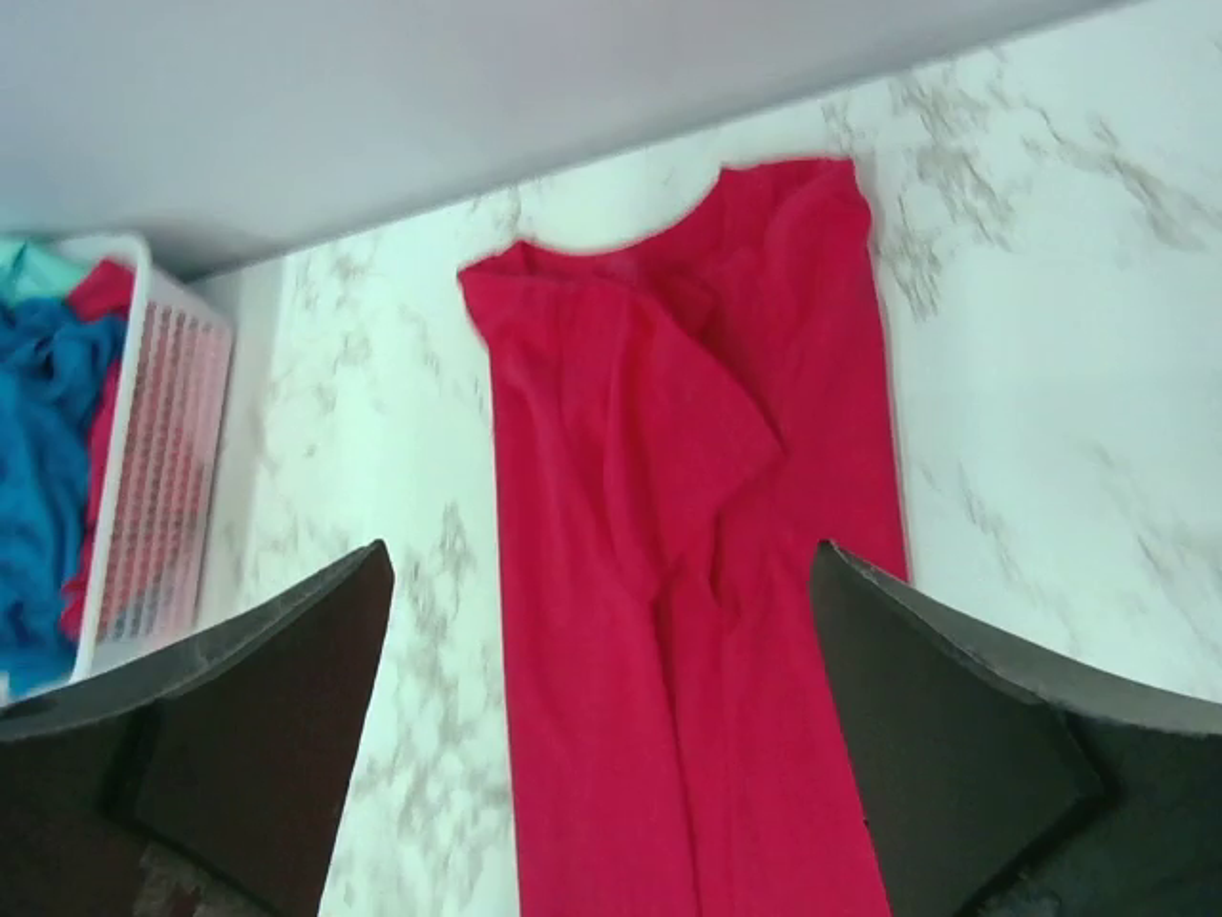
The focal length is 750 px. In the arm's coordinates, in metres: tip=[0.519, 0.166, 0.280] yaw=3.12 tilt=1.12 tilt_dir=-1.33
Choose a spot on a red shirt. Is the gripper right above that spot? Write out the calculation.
Red shirt: pixel (707, 574)
Where the gripper would land: (848, 584)
Gap right in the image ≈ -0.073 m
Gap up in the image ≈ 0.007 m
Image right, in the arm's axes = (cos(yaw), sin(yaw)) = (cos(3.12), sin(3.12)) = (-1.000, 0.022)
Image up, in the arm's axes = (-sin(yaw), cos(yaw)) = (-0.022, -1.000)
Move = gap right × image right + gap up × image up = -0.073 × (-1.000, 0.022) + 0.007 × (-0.022, -1.000) = (0.073, -0.009) m
Goal = tip + move = (0.519, 0.166) + (0.073, -0.009) = (0.592, 0.157) m
Distance to move = √(0.073² + (-0.009)²) = 0.074 m
Lined up (within 0.02 m)? 0.074 ≥ 0.02, so no
